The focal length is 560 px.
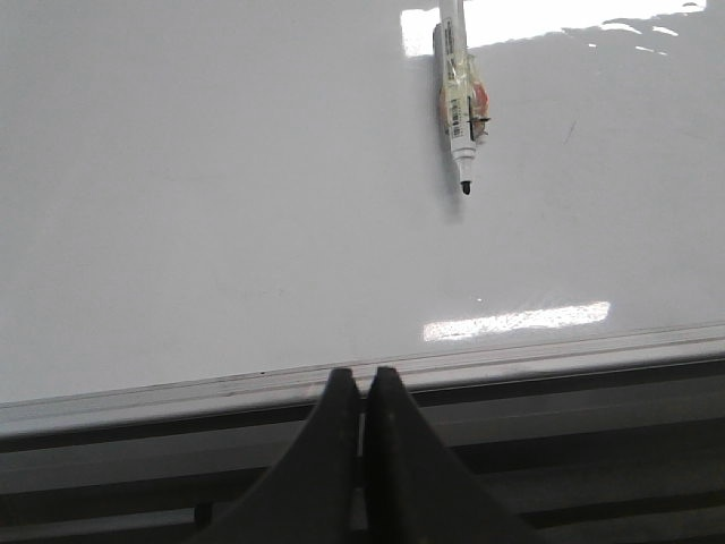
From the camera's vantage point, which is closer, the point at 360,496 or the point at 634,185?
the point at 360,496

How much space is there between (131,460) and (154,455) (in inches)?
0.55

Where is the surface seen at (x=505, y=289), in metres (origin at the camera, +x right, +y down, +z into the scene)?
(0.083, 0.024, 0.326)

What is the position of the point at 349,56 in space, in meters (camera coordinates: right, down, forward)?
(-0.009, -0.126, 0.367)

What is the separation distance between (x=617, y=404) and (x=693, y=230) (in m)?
0.111

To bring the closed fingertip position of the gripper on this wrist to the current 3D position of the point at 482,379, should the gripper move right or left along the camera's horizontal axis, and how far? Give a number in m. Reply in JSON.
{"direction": "right", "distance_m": 0.067}

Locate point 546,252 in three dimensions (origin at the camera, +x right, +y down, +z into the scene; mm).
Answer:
(108, 2, 330)

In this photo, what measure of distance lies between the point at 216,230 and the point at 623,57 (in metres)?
0.278

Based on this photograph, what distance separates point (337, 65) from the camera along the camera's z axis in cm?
36.6

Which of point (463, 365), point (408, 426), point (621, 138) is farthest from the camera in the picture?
point (621, 138)

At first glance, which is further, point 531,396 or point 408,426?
point 531,396

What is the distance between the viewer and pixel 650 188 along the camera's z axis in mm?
337

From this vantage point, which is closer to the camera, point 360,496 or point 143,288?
point 360,496

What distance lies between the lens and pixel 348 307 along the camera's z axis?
12.88 inches

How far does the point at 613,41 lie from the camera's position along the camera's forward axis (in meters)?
0.361

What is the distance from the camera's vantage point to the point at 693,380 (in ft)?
1.059

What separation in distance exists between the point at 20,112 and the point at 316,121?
0.631ft

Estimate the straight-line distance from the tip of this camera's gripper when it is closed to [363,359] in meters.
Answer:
0.206

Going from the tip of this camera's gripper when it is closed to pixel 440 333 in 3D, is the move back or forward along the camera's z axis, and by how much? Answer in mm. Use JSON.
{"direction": "forward", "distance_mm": 206}

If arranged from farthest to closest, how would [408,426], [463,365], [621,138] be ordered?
[621,138], [463,365], [408,426]

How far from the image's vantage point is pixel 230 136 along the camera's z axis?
0.356 m

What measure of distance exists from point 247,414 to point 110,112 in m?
0.211

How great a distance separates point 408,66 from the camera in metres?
0.363

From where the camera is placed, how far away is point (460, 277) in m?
0.329

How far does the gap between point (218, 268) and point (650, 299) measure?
253mm

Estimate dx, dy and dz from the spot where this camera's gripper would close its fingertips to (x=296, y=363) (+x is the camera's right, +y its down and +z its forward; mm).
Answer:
(-38, 33, 205)

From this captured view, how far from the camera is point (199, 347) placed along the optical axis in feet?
1.067
